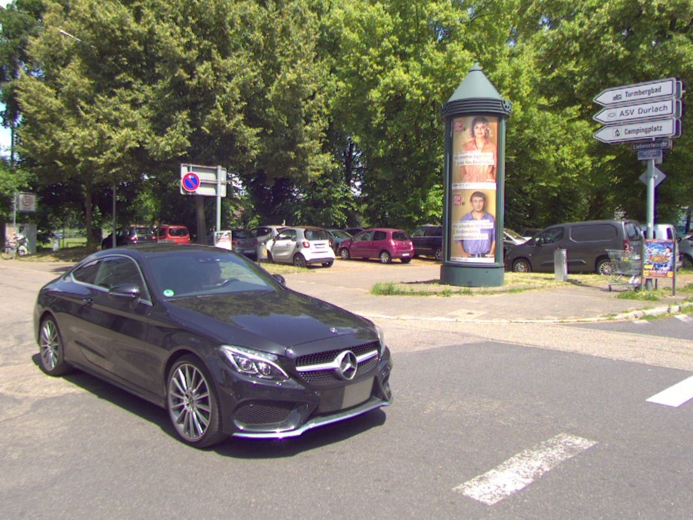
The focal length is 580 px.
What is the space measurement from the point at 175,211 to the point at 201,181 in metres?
21.9

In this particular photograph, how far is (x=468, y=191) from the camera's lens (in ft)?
46.8

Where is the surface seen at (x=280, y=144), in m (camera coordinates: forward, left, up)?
(23.34, 2.73, 4.57)

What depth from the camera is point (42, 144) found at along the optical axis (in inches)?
993

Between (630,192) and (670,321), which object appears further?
(630,192)

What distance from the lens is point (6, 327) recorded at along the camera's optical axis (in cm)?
862

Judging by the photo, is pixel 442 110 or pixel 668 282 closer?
pixel 442 110

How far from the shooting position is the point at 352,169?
56606 millimetres

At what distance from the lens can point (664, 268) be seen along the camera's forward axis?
2056 centimetres

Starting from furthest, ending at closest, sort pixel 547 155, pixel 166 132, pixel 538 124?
pixel 547 155 → pixel 538 124 → pixel 166 132

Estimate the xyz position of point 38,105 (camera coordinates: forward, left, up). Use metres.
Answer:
(25.10, 14.39, 6.97)

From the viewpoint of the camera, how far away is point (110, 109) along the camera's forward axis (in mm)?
18476

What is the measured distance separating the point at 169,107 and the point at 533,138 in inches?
979

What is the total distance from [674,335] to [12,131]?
32.9 m

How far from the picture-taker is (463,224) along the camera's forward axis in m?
14.4

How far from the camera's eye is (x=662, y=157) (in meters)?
23.6

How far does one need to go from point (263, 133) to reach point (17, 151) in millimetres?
17469

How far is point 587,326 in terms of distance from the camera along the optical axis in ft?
33.8

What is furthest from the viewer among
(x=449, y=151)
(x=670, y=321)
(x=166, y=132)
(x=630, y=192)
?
(x=630, y=192)

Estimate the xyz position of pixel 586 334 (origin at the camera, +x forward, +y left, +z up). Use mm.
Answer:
(9308, -3587, -1063)

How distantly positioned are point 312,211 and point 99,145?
2357 centimetres

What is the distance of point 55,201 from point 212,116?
20845mm

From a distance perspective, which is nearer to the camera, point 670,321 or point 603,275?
point 670,321
